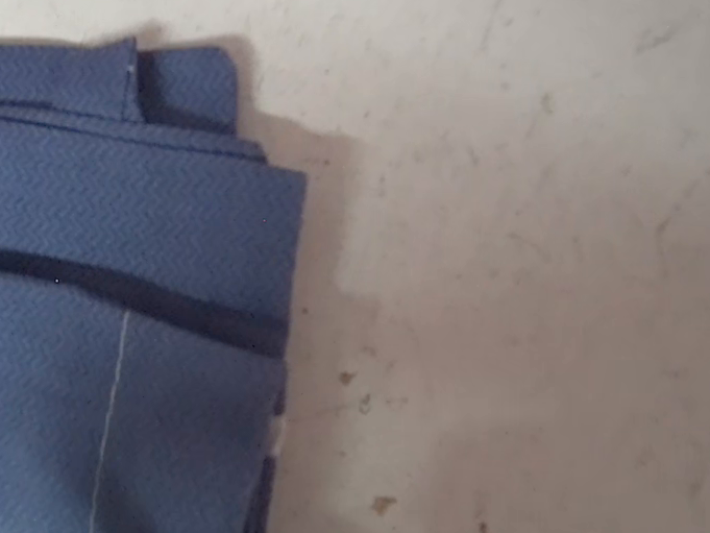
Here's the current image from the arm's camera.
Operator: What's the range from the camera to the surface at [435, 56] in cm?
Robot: 12.4 centimetres
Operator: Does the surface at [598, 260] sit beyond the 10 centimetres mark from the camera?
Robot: yes
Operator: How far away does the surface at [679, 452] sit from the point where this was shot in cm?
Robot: 12.9 centimetres
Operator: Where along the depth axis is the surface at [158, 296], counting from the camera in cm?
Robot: 12.3 centimetres
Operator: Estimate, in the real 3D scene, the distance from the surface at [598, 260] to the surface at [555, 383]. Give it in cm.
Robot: 1.9 centimetres
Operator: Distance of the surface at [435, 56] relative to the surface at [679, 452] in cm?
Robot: 6.7 centimetres
